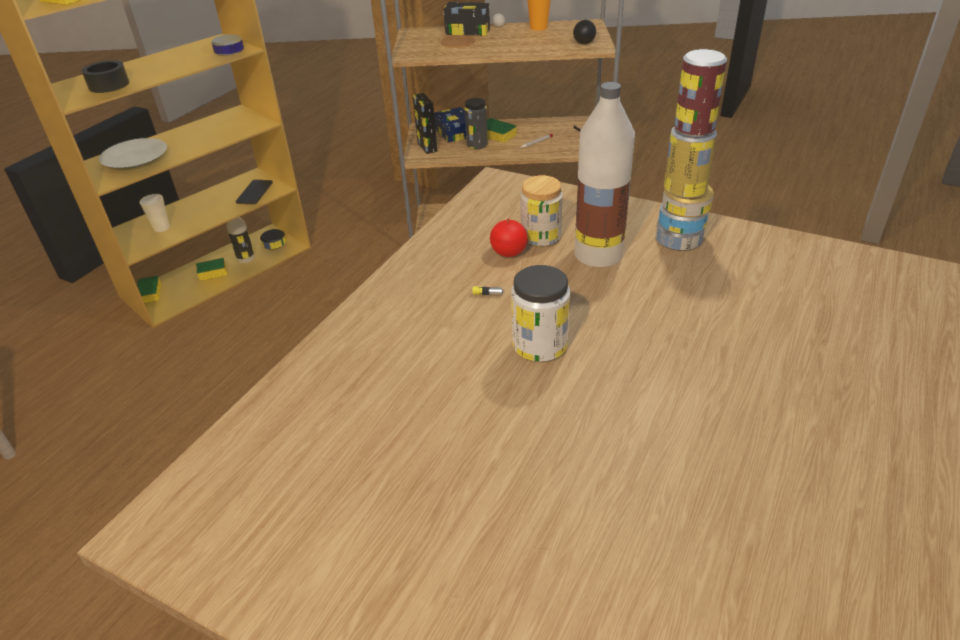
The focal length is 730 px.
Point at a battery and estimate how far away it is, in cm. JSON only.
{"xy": [487, 290], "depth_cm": 122.5}
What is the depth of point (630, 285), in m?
1.239
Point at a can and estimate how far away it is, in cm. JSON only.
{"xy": [700, 92], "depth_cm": 113.6}
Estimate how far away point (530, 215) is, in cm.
130.2
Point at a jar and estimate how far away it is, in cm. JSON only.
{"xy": [542, 210], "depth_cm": 128.8}
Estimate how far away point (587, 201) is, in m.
1.215
